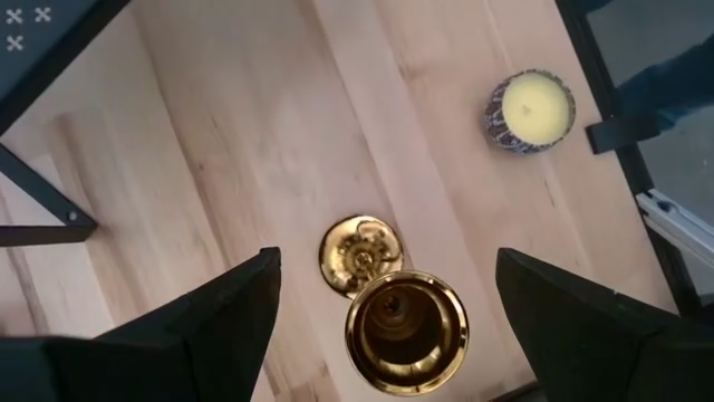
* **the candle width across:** 65 millimetres
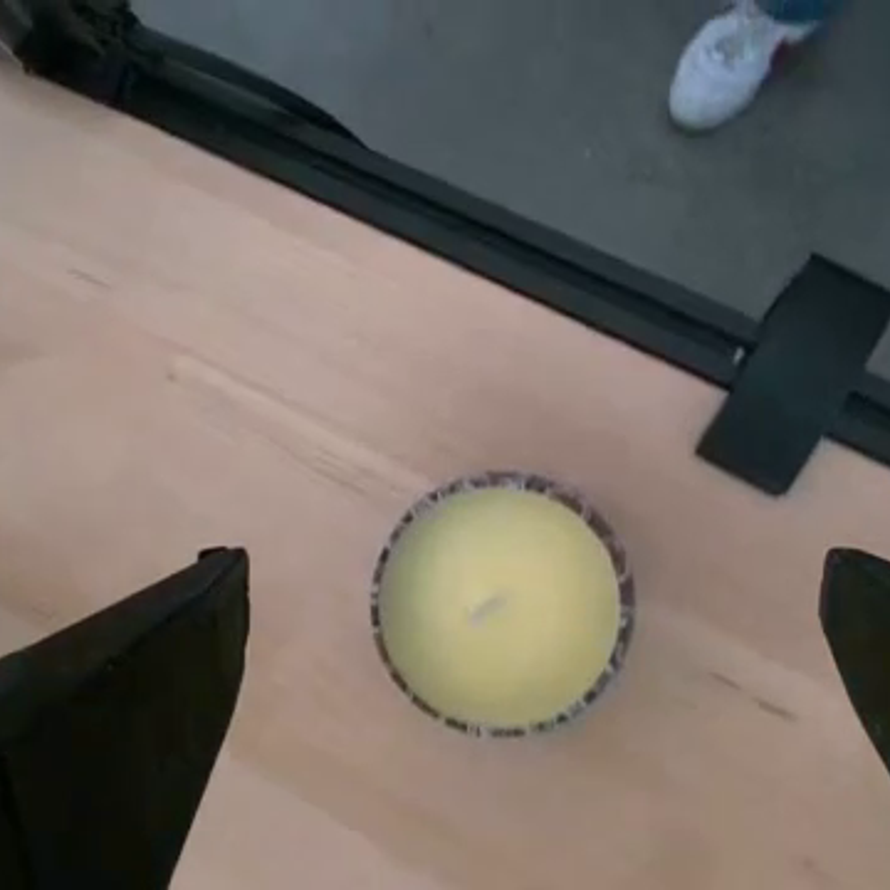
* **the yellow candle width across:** 59 millimetres
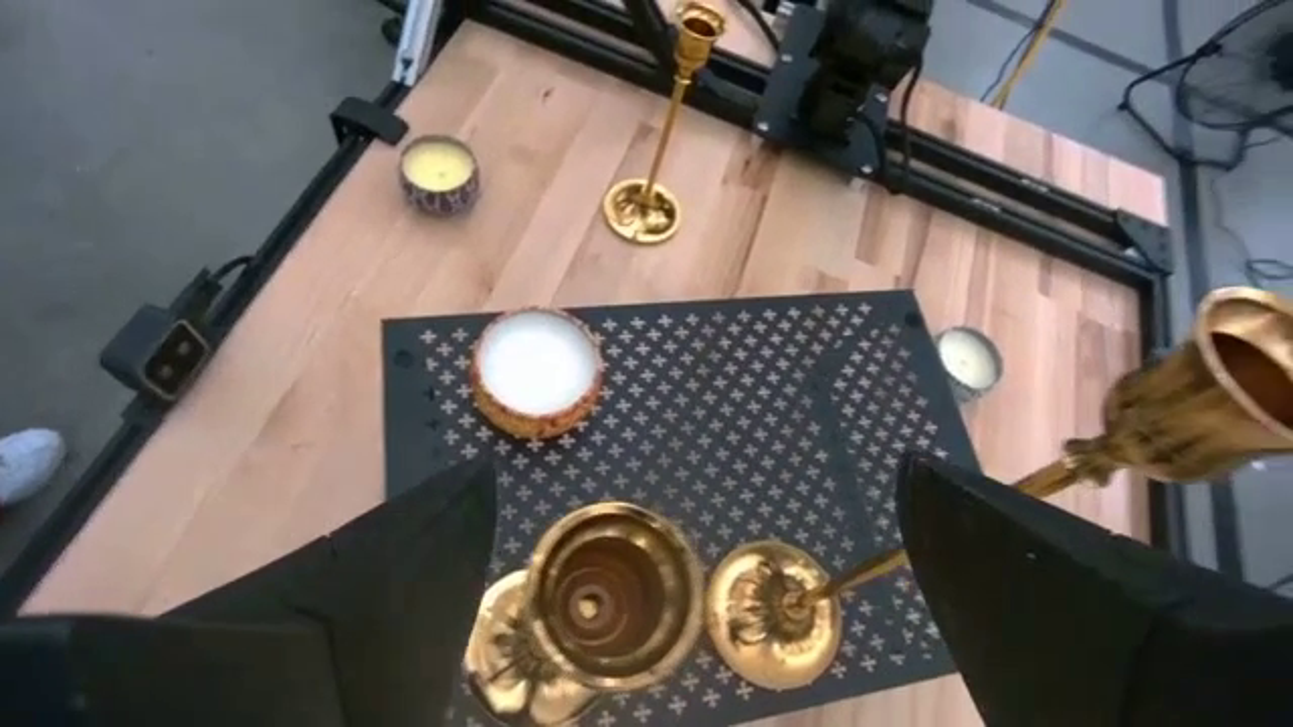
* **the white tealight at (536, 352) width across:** 54 millimetres
